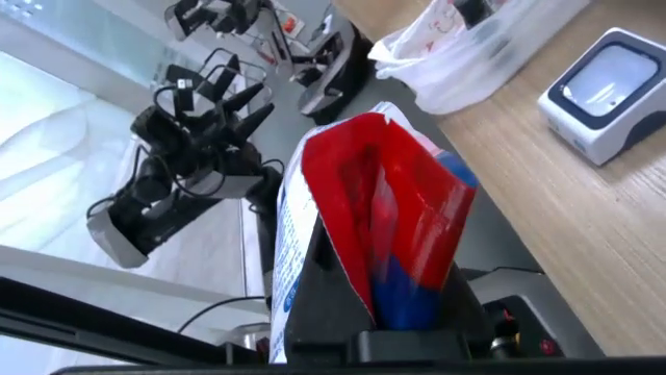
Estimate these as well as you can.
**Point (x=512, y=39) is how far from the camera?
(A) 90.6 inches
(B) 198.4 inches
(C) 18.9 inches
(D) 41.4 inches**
C

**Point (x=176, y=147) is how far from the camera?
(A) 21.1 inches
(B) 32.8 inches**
A

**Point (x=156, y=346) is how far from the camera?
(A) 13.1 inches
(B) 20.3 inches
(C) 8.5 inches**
A

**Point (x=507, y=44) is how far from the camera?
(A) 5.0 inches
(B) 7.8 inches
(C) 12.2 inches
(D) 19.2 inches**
D

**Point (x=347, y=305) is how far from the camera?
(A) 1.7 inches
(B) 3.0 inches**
B

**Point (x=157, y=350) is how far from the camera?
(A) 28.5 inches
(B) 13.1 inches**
B

